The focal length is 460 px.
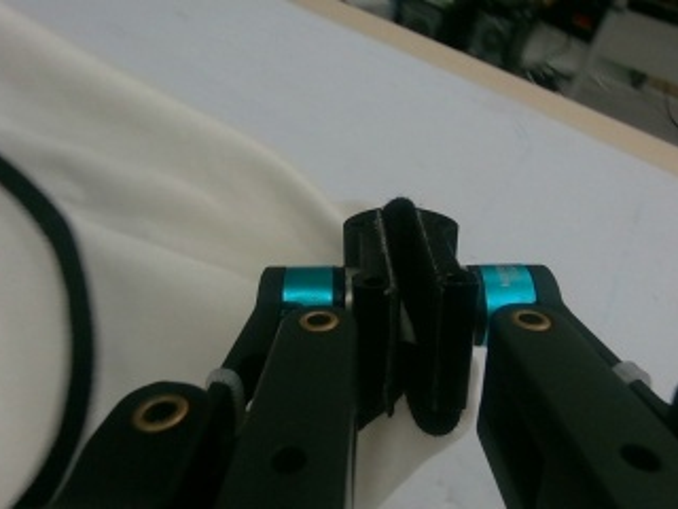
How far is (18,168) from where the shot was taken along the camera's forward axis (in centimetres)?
22.9

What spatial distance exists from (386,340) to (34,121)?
26.0cm

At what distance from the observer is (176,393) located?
0.060 meters

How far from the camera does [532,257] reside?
23.4cm

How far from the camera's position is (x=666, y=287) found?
23.1cm

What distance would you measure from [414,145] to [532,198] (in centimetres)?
8.0

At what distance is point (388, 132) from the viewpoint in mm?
302

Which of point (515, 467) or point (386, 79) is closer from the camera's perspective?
point (515, 467)

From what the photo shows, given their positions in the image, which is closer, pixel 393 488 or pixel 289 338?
pixel 289 338

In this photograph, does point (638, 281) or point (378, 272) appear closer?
point (378, 272)

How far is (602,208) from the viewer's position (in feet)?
0.895

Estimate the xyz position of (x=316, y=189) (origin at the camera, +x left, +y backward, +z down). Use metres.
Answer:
(0.011, -0.236, -0.033)

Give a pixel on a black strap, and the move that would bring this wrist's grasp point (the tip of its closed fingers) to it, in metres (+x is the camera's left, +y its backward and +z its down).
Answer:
[73,287], offset (0.118, -0.073, 0.007)

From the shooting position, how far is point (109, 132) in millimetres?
251

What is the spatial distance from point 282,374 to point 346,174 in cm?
21.0

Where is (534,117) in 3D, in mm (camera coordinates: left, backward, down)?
(-149, -345, -104)

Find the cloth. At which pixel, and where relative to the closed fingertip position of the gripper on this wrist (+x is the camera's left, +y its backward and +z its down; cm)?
[166,191], offset (9.4, -11.0, -3.6)

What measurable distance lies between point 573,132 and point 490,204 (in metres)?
0.132

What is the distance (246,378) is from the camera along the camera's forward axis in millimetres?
76
